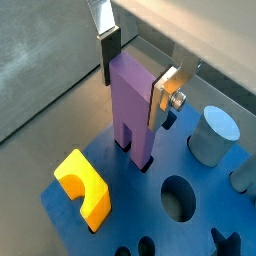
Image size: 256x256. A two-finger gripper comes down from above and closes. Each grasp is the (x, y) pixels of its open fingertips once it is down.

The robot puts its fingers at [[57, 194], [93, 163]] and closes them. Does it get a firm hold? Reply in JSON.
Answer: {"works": true}

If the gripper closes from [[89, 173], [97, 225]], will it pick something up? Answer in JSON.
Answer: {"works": false, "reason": "finger_hits_object"}

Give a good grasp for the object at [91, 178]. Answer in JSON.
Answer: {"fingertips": [[75, 209], [103, 172]]}

